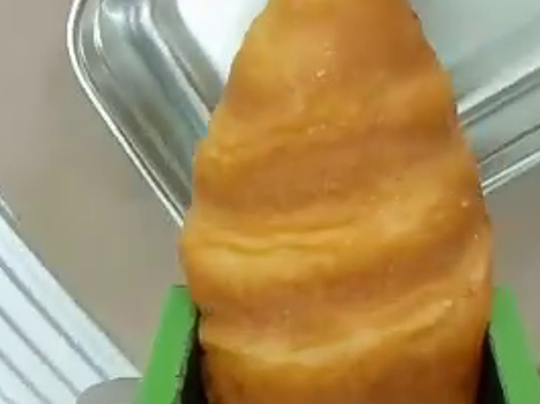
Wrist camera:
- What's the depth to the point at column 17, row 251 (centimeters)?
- It's about 49.3 cm away.
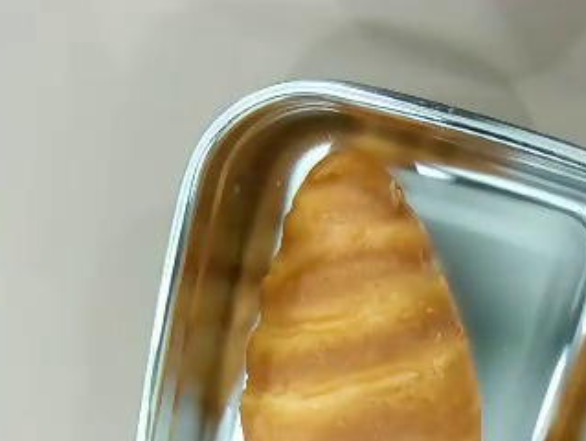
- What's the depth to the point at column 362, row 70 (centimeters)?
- It's about 19.3 cm away.
